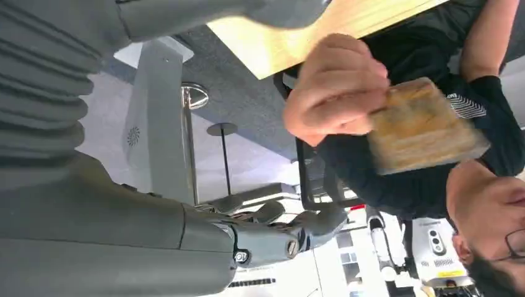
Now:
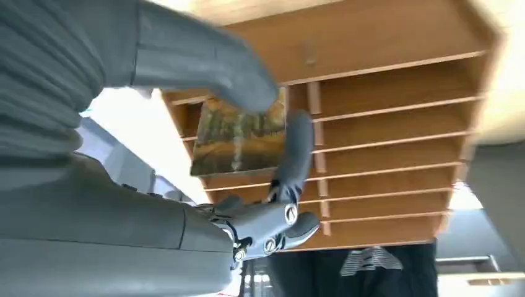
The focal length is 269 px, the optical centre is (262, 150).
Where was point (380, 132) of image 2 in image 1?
out of view
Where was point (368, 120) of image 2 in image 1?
out of view
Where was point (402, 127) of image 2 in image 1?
out of view
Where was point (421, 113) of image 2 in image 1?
out of view
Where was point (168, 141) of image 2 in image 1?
out of view
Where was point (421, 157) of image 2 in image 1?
out of view
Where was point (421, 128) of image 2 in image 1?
out of view
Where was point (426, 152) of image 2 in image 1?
out of view
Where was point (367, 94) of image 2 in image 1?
out of view
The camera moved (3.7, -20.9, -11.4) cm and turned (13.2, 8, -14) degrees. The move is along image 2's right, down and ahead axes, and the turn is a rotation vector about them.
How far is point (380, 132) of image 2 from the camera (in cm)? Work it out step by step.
Same point in image 1: out of view, so can't triangulate
Depth ≈ 18.8 cm
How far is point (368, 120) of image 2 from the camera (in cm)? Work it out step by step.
Same point in image 1: out of view, so can't triangulate
Depth ≈ 19.6 cm
